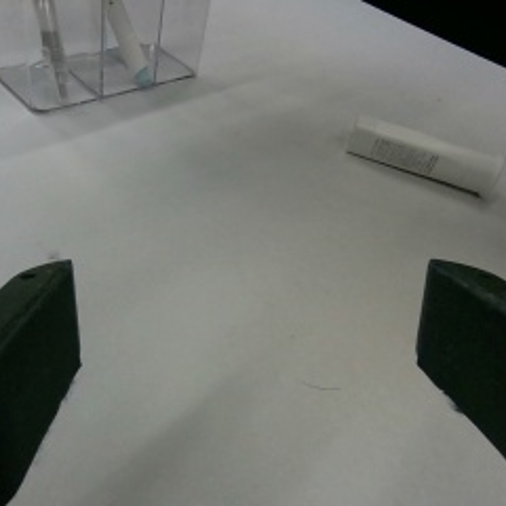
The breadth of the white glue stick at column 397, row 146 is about 22mm.
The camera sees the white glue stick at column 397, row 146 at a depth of 279mm.
